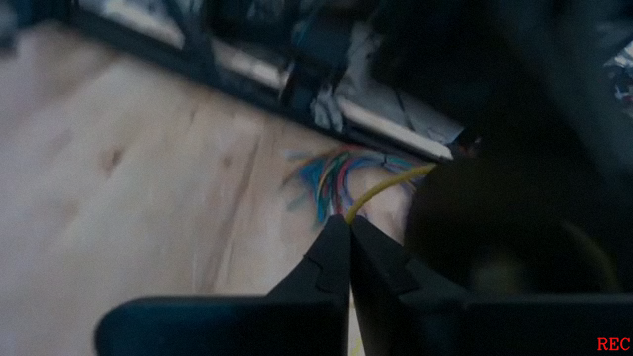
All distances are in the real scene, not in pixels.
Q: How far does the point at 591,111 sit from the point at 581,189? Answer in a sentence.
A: Measured point to point, the point at 581,189 and the point at 591,111 are 1.7 centimetres apart.
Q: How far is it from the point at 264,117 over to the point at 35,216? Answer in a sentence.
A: A straight line from the point at 264,117 to the point at 35,216 would be 30.7 centimetres long.
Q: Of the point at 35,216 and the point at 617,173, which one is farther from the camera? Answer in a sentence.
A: For the point at 617,173 versus the point at 35,216, the deeper object is the point at 35,216.
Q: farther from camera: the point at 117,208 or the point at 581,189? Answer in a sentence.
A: Of the point at 117,208 and the point at 581,189, the more distant from the viewpoint is the point at 117,208.
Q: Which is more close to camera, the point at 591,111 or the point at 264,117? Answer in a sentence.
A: In the comparison between the point at 591,111 and the point at 264,117, the closer to the camera is the point at 591,111.
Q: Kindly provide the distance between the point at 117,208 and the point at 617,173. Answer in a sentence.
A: The distance separating the point at 117,208 and the point at 617,173 is roughly 31.6 centimetres.
